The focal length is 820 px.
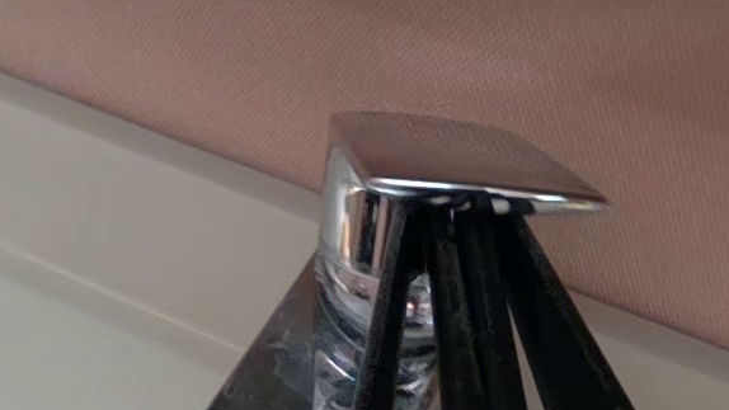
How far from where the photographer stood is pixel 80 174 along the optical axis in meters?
0.292

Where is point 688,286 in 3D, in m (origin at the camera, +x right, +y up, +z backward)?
(0.091, -0.023, -0.223)

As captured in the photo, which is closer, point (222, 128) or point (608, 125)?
point (608, 125)

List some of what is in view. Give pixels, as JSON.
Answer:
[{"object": "flat chrome faucet lever", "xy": [460, 163]}]

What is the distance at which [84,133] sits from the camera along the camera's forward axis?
280 mm

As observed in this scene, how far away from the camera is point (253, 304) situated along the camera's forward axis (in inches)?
11.45

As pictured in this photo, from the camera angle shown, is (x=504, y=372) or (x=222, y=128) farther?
(x=222, y=128)

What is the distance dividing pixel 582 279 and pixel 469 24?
82mm

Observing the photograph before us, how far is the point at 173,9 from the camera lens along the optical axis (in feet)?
0.820

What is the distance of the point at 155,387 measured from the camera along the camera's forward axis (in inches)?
11.78

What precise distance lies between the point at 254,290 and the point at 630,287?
0.127 metres

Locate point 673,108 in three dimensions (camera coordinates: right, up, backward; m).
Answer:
(0.076, 0.024, -0.198)

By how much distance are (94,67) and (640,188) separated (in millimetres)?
179

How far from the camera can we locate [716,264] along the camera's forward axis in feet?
0.708

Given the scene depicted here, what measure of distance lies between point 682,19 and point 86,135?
0.192 metres

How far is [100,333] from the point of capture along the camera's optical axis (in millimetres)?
316

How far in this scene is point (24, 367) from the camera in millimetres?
303

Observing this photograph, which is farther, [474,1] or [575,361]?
[474,1]
